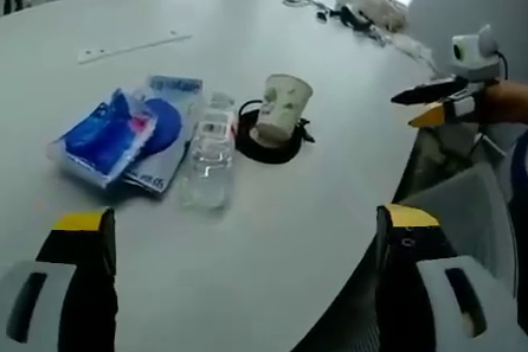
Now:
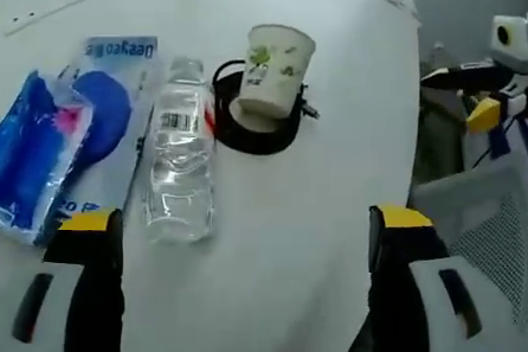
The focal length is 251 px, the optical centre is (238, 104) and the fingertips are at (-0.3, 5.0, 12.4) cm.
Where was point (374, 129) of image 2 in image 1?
[364, 155]
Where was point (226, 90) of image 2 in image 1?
[247, 121]
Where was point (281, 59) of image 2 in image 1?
[284, 98]
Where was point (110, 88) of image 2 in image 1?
[168, 110]
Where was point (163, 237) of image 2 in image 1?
[194, 202]
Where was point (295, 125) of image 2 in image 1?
[296, 146]
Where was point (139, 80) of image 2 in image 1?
[188, 107]
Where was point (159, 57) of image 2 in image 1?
[203, 94]
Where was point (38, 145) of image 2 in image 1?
[117, 134]
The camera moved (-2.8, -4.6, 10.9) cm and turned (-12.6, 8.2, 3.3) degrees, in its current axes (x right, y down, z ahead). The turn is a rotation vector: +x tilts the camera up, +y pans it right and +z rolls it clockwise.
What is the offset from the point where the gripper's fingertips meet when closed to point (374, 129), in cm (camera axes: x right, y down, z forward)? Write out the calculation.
Same point in image 1: (364, 155)
Lens distortion: noticeable, but triangulation still works here
With the camera's turn undone = (364, 155) rotated by (12.6, -8.2, -3.3) degrees = (321, 92)
Parallax in x = 321 − 374 = -53 px
Pixels from centre = 321 − 238 = 83 px
Depth = (focal length × move right − pixels from centre × move ahead) ÷ parallax = (251 × (-2.8) − 83 × 10.9) ÷ (-53) = (-702.8 − 904.7) ÷ (-53) = -1607.5 ÷ (-53) = 30.3 cm
Right of the camera ≈ 18.4 cm
Down from the camera ≈ 3.4 cm
From the fingertips = (right, down, depth) − fingertips = (18.4, 3.4, 30.3) − (-0.3, 5.0, 12.4) = (18.7, -1.6, 17.9) cm
Would closing now pinch that exact spot? no
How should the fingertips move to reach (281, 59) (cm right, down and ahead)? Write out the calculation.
Same point in image 1: (284, 98)
Lens distortion: small
With the camera's turn undone = (284, 98) rotated by (12.6, -8.2, -3.3) degrees = (246, 40)
Parallax in x = 246 − 281 = -35 px
Pixels from centre = 246 − 238 = 8 px
Depth = (focal length × move right − pixels from centre × move ahead) ÷ parallax = (251 × (-2.8) − 8 × 10.9) ÷ (-35) = (-702.8 − 87.2) ÷ (-35) = -790 ÷ (-35) = 22.6 cm
Right of the camera = (x − centre x) × depth ÷ focal length = (281 − 238) × 22.6 ÷ 251 = 3.9 cm
Down from the camera = (y − centre y) × depth ÷ focal length = (59 − 104) × 22.6 ÷ 251 = -4.1 cm
From the fingertips = (right, down, depth) − fingertips = (3.9, -4.1, 22.6) − (-0.3, 5.0, 12.4) = (4.2, -9.1, 10.2) cm
Would closing now pinch that exact spot? no
